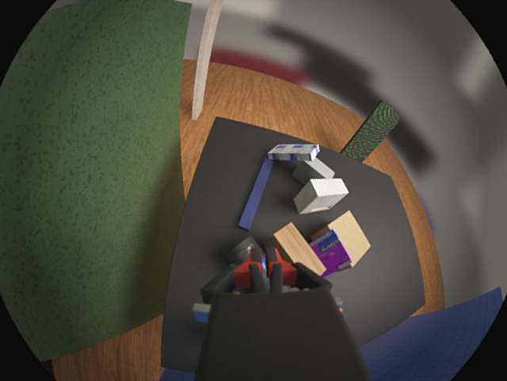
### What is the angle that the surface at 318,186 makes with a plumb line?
~89 degrees

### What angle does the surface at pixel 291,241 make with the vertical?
~90 degrees

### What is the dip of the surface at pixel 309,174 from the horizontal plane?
~90 degrees

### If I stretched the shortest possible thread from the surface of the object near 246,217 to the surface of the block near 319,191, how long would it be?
~93mm

